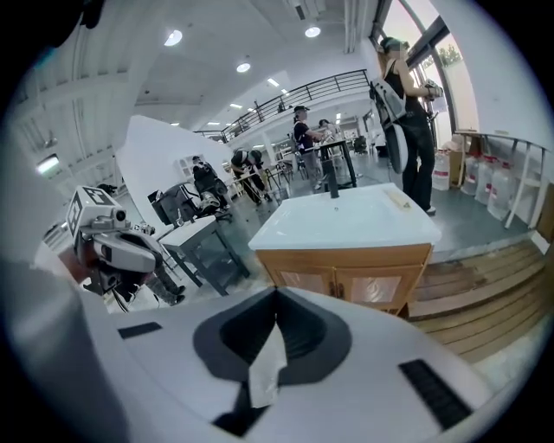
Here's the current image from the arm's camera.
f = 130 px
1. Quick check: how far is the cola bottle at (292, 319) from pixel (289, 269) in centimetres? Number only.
cola bottle not visible
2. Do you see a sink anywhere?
yes
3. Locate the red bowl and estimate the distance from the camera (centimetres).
no red bowl in this image
